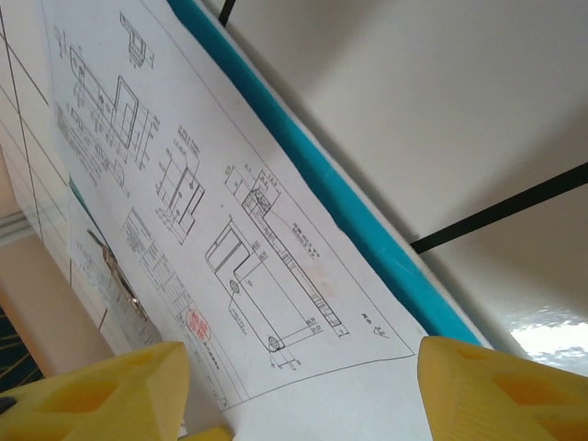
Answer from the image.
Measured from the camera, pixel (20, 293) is 0.71 m away.
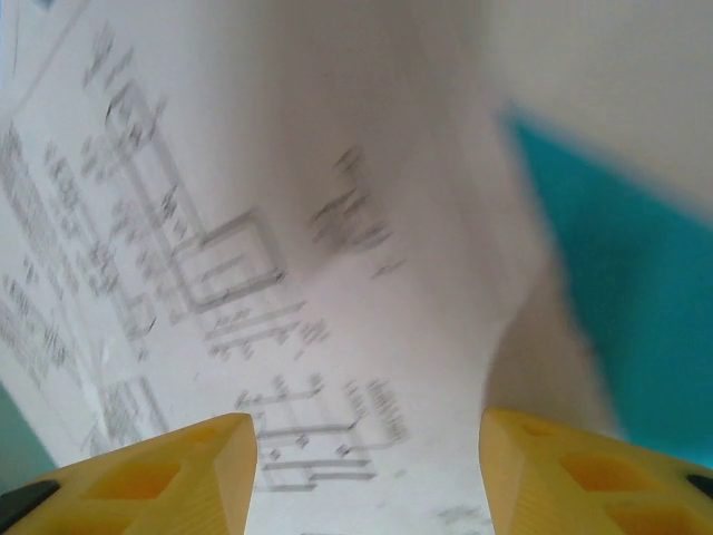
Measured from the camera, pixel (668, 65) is 0.07 m away.
